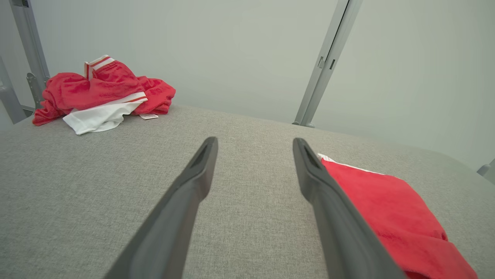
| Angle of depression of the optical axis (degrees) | 35 deg |
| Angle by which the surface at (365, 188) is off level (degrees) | 3 deg |
